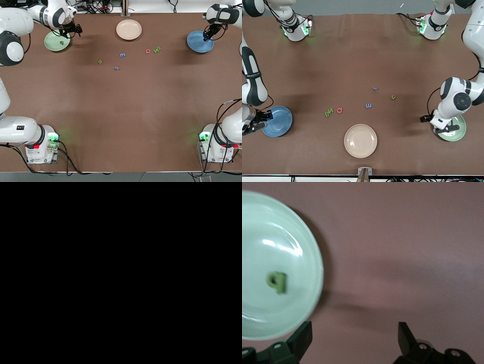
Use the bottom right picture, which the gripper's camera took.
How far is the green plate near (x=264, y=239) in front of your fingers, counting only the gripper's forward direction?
roughly 58 mm
